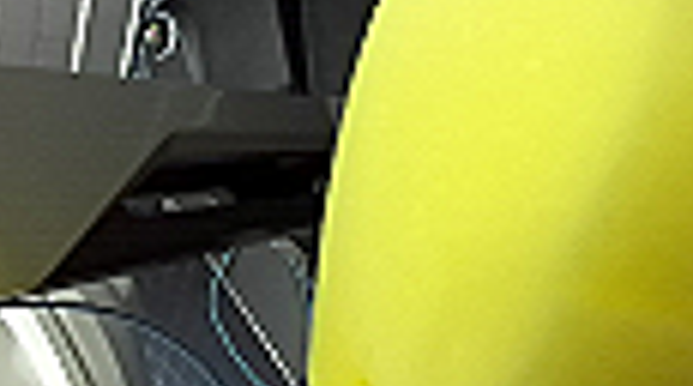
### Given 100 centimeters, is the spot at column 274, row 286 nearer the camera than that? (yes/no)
yes

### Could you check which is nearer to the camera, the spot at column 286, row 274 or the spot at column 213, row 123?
the spot at column 213, row 123

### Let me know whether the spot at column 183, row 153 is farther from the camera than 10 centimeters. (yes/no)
yes

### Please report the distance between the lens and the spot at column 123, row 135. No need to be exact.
20 centimeters

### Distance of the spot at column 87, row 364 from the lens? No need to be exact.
63 centimeters

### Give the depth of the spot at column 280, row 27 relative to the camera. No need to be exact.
56 centimeters

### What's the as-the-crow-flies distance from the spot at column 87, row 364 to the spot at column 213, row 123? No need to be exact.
52 centimeters

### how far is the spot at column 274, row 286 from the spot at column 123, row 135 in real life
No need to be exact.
39 centimeters

